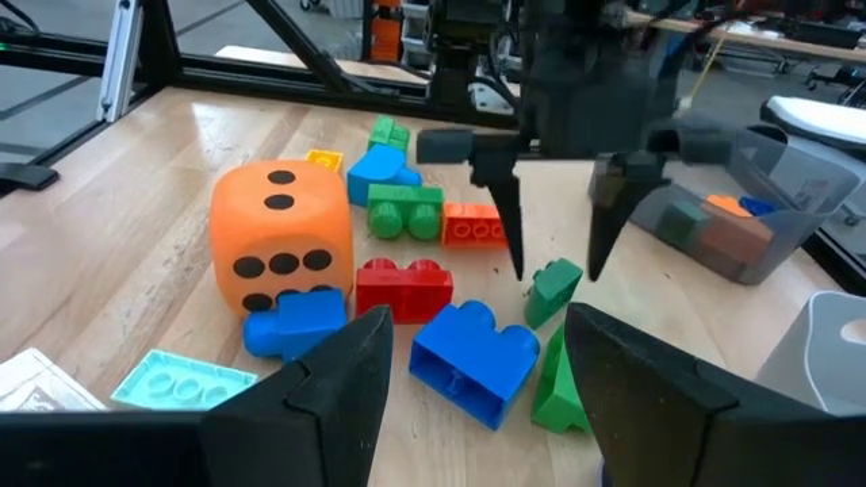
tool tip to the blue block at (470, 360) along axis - 113 mm
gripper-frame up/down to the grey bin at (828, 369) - 118 mm down
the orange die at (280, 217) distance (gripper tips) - 171 mm
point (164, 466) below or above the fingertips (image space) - below
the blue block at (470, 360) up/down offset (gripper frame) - 92 mm down
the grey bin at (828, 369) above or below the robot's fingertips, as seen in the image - below
